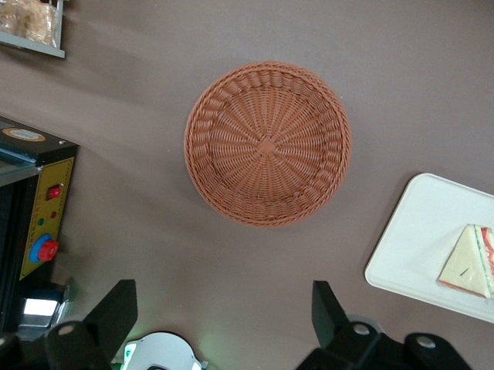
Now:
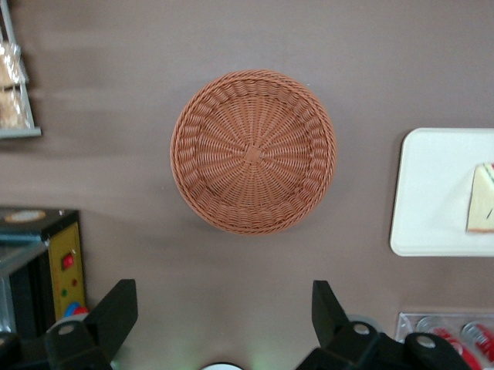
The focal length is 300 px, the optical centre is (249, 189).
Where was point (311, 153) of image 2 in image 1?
[321, 164]
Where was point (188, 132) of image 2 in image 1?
[212, 105]
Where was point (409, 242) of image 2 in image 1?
[382, 275]
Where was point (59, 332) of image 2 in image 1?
on the gripper
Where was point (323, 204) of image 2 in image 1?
[315, 215]
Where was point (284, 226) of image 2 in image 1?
[274, 224]
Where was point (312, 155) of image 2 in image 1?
[322, 165]
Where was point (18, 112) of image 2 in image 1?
[48, 28]
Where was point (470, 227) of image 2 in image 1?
[441, 279]
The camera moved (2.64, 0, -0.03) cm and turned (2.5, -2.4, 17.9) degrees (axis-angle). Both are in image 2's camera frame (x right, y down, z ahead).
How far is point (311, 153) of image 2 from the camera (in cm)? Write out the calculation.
In image 1: (321, 164)
Lens distortion: small
Without the rotation = (321, 164) rotated by (-2.5, 2.4, -17.9) degrees = (325, 154)
Disparity in x = 325 - 311 = 14 px
Pixels from centre = 325 - 249 = 76 px
Depth = (focal length · move right - pixels from centre · move ahead) / disparity = (300 · 2.64 - 76 · (-0.03)) / 14 = (792 - (-2.28)) / 14 = 794.28 / 14 = 56.7 cm
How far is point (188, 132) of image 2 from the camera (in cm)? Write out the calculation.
In image 1: (212, 105)
Lens distortion: small
Without the rotation = (212, 105) rotated by (-2.5, 2.4, -17.9) degrees = (203, 132)
Disparity in x = 203 - 188 = 15 px
Pixels from centre = 203 - 249 = -46 px
Depth = (focal length · move right - pixels from centre · move ahead) / disparity = (300 · 2.64 - (-46) · (-0.03)) / 15 = (792 - 1.38) / 15 = 790.62 / 15 = 52.7 cm
